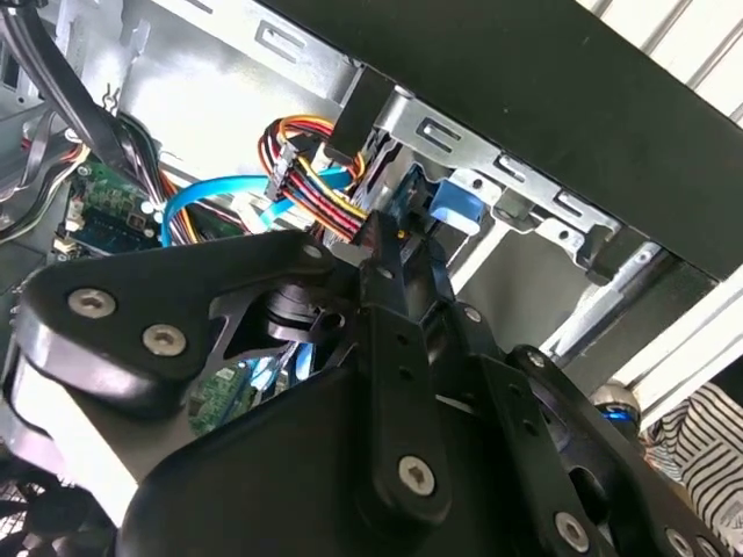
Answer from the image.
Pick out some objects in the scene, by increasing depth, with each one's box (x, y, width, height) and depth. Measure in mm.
- black cable bundle: [0, 0, 131, 174]; 146 mm
- multicolored wire bundle: [258, 115, 109, 126]; 150 mm
- blue flat cable: [161, 168, 191, 79]; 205 mm
- black cable bundle: [15, 110, 41, 81]; 212 mm
- multicolored wire bundle: [0, 145, 91, 100]; 272 mm
- green circuit board: [84, 162, 61, 60]; 295 mm
- green circuit board: [189, 367, 68, 68]; 395 mm
- striped fabric: [643, 384, 100, 171]; 674 mm

